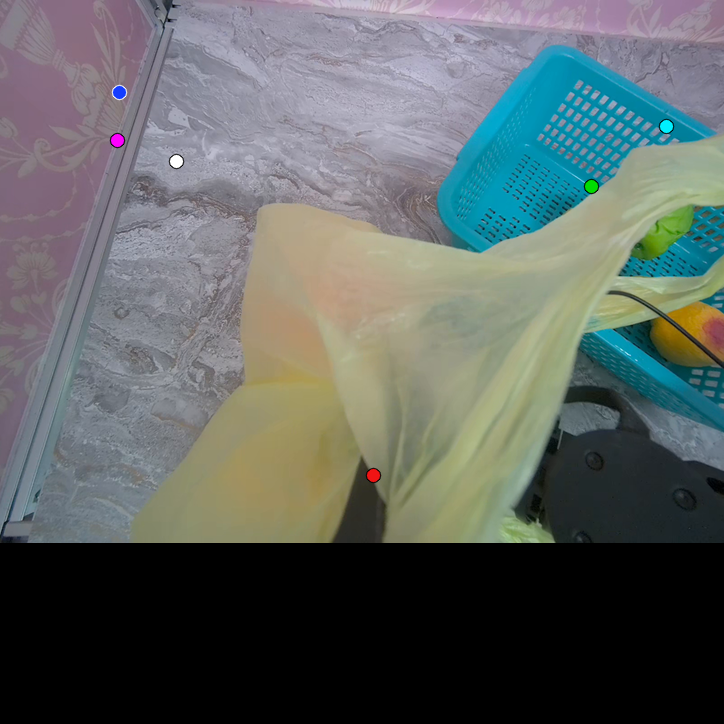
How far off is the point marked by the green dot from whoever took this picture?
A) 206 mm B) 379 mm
B)
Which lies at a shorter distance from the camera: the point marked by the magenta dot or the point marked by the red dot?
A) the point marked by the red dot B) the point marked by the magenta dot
A)
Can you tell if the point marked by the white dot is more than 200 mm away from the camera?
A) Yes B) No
A)
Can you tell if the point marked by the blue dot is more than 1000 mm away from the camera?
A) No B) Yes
A)
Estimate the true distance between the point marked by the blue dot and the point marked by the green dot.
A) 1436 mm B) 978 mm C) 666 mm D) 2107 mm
C)
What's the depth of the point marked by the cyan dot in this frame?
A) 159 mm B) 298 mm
B)
